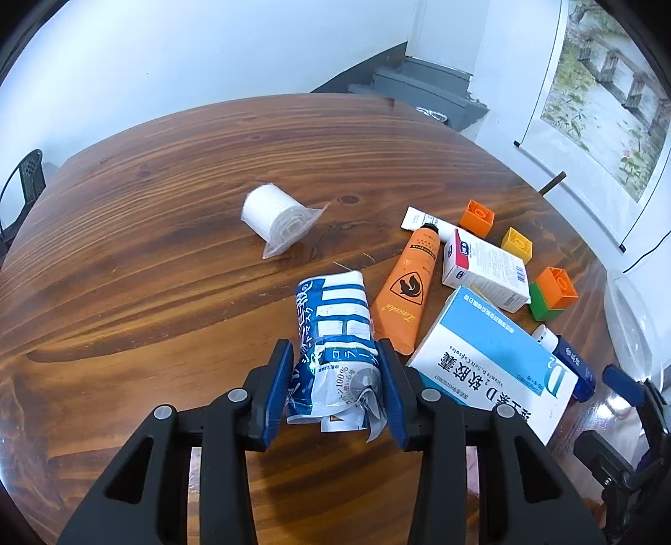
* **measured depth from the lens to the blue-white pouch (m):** 0.11
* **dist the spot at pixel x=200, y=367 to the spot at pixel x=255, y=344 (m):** 0.04
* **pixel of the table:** x=168, y=210
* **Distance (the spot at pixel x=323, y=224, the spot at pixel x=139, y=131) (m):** 0.52
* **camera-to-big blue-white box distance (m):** 0.11
